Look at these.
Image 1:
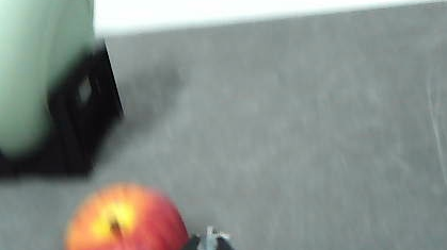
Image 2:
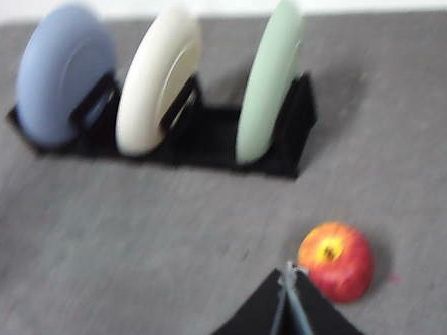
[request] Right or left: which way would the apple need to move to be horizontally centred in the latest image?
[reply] Left.
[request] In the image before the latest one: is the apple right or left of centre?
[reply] Left.
